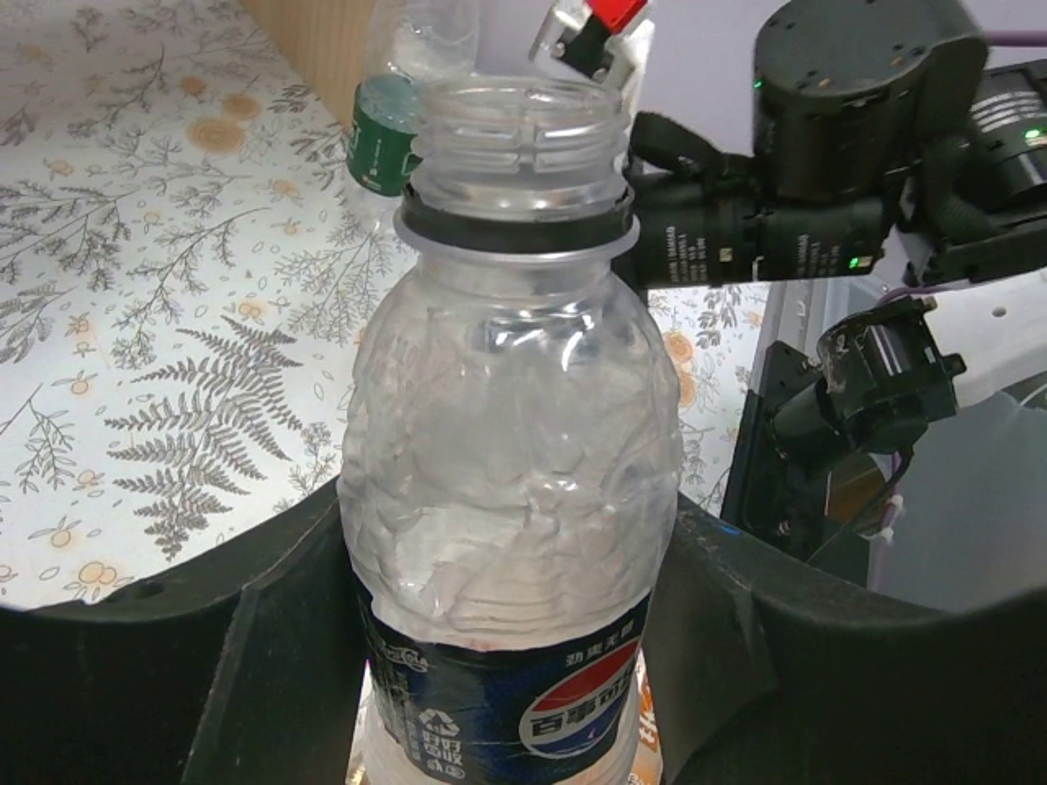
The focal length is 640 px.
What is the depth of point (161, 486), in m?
0.35
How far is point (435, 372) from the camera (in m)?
0.08
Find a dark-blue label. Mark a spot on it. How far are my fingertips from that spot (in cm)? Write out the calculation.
Where the fingertips would meet: at (504, 476), depth ~ 14.9 cm
Dark-blue label: at (485, 718), depth ~ 9.6 cm
Forward = object depth - fingertip depth = 9.6 - 14.9 = -5.3 cm
Right of the fingertips ~ -0.2 cm
Down from the fingertips ~ 3.0 cm
Straight-line distance = sqrt(forward**2 + right**2 + down**2) = sqrt((-5.3)**2 + (-0.2)**2 + 3.0**2) = 6.1 cm
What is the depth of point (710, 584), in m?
0.08
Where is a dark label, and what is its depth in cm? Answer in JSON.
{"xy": [383, 162], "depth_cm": 42.2}
